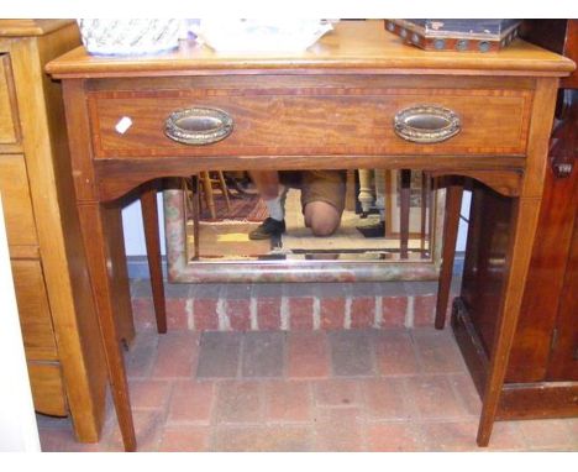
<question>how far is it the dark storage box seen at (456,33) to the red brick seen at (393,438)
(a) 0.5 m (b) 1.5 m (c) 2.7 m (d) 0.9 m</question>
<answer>d</answer>
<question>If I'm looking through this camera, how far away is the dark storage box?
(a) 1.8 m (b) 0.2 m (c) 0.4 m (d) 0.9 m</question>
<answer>a</answer>
